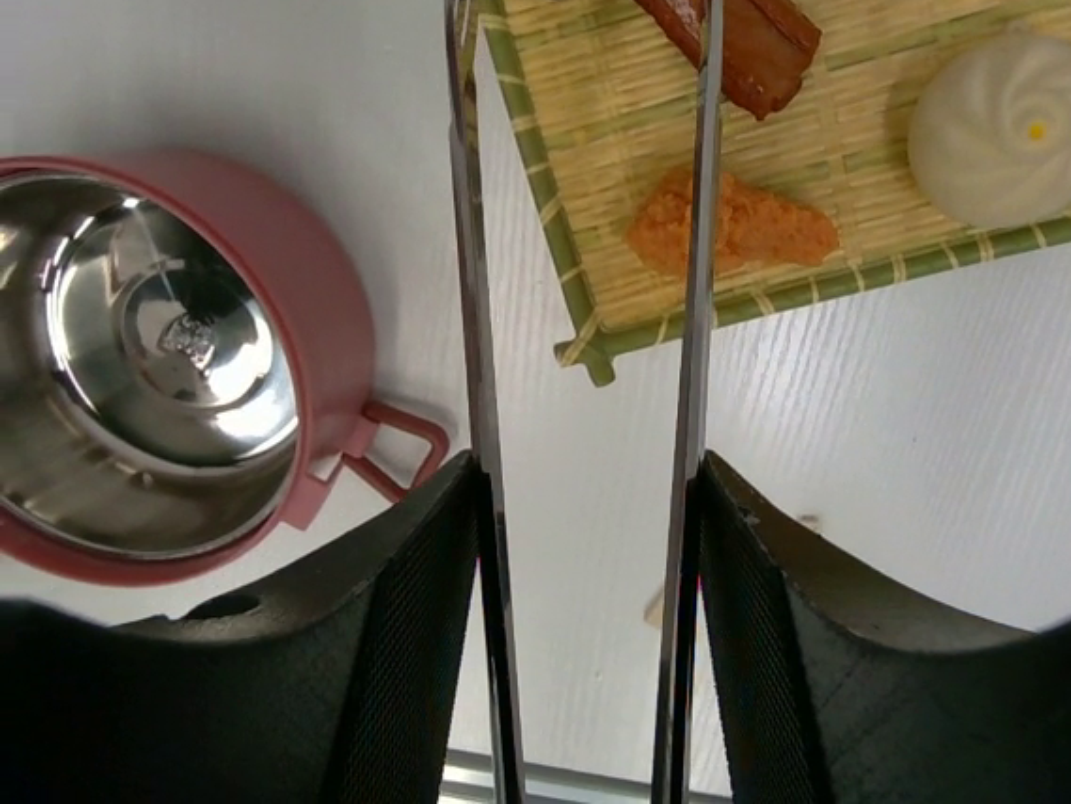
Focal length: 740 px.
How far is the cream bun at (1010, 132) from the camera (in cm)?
22.1
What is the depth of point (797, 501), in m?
0.303
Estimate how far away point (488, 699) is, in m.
0.338
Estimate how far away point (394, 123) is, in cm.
26.4
